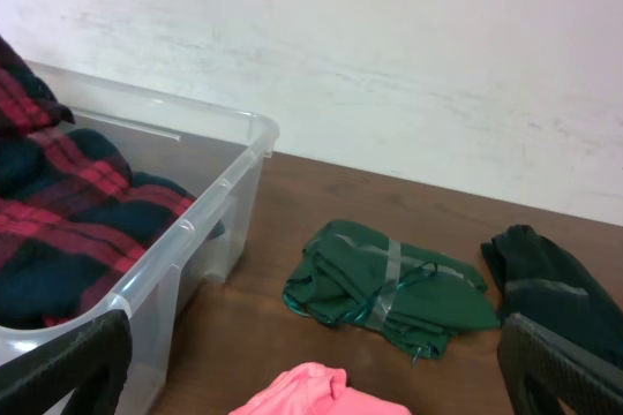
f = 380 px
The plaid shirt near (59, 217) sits 9.3 in from the camera.
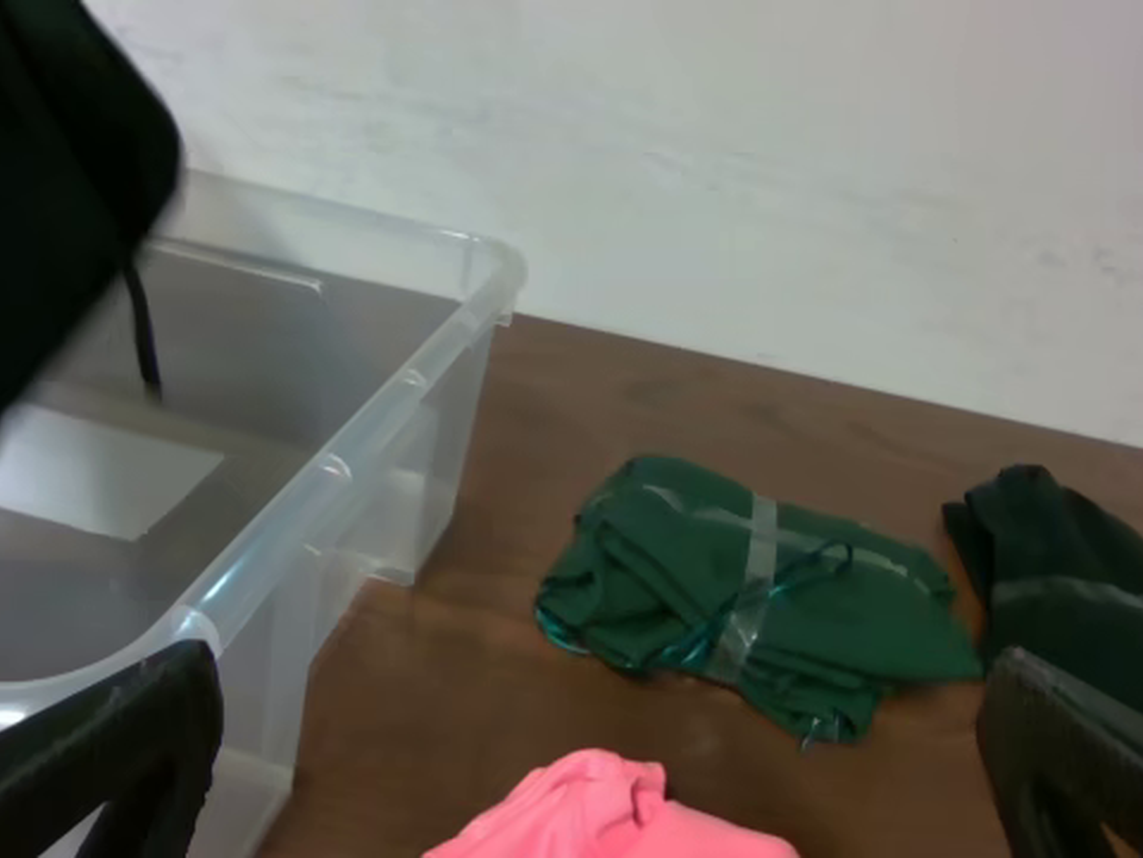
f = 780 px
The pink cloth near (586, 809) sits 9.1 in from the camera.
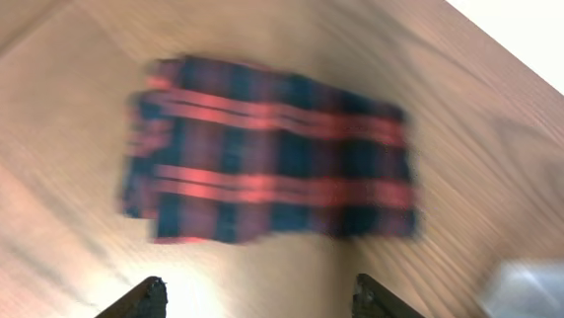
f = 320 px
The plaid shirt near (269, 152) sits 14.9 in from the camera.
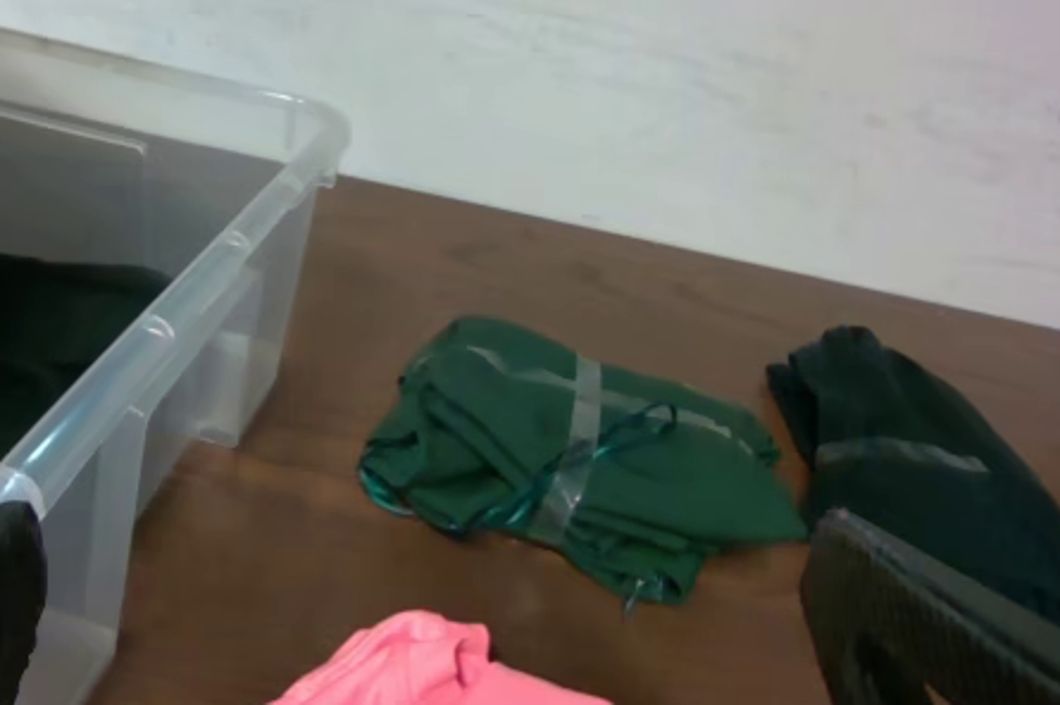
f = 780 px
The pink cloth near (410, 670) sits 9.1 in from the camera.
